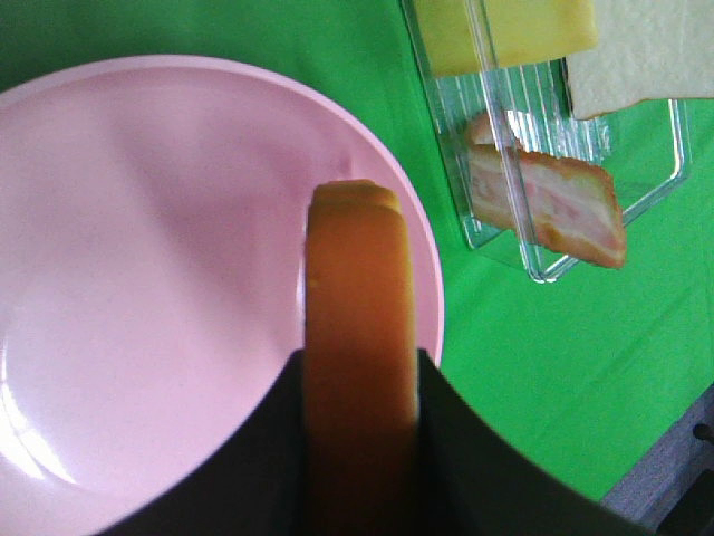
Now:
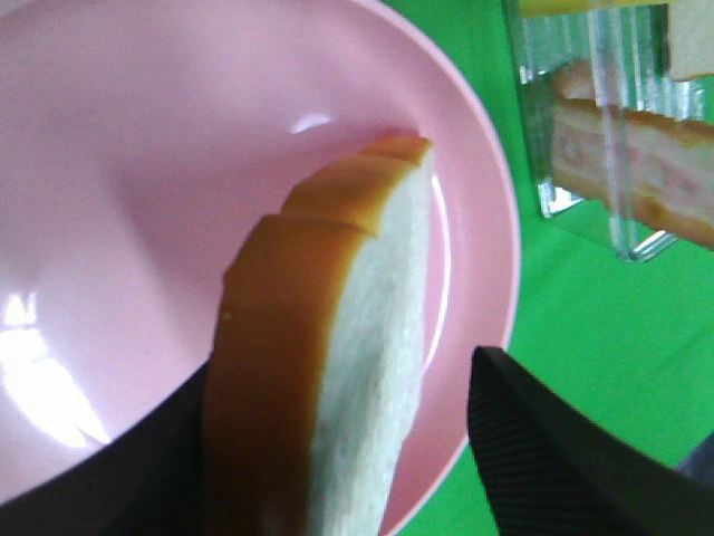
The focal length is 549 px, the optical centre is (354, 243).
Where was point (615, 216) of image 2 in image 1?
[523, 241]
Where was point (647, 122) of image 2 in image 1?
[535, 160]
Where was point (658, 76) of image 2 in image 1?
[565, 117]
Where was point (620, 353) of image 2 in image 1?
[557, 369]
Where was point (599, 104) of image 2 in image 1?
[498, 147]
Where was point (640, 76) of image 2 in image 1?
[547, 118]
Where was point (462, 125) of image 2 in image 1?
[381, 170]
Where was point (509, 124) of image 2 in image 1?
[431, 167]
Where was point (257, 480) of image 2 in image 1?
moved
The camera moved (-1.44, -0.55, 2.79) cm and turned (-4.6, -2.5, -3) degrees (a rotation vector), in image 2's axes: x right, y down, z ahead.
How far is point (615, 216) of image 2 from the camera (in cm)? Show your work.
Match in image 1: (523, 241)
Lens distortion: small
Corrected for the turn = (523, 241) rotated by (4.6, 2.5, 3) degrees = (551, 206)
Shift in x = 551 − 615 = -64 px
Pixels from centre = 551 − 354 = 197 px
Depth = (focal length × move right − pixels from centre × move ahead) / shift = (549 × (-1.44) − 197 × 2.79) / (-64) = (-790.56 − 549.63) / (-64) = -1340.19 / (-64) = 20.9 cm
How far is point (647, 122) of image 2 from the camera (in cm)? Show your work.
Match in image 1: (535, 160)
Lens distortion: small
Corrected for the turn = (535, 160) rotated by (4.6, 2.5, 3) degrees = (570, 123)
Shift in x = 570 − 647 = -77 px
Pixels from centre = 570 − 354 = 216 px
Depth = (focal length × move right − pixels from centre × move ahead) / shift = (549 × (-1.44) − 216 × 2.79) / (-77) = (-790.56 − 602.64) / (-77) = -1393.2 / (-77) = 18.1 cm
